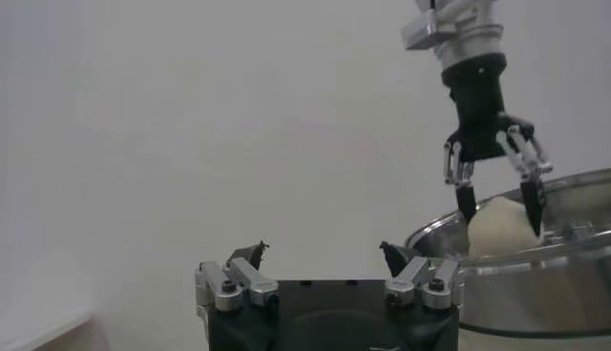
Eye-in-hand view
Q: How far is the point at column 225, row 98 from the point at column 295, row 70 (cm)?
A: 15.4 cm
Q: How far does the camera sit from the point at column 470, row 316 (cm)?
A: 28.3 cm
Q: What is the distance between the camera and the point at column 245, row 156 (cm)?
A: 64.4 cm
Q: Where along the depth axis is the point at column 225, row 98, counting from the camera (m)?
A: 0.643 m
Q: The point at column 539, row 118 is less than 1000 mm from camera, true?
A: yep
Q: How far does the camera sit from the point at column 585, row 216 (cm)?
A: 41.0 cm
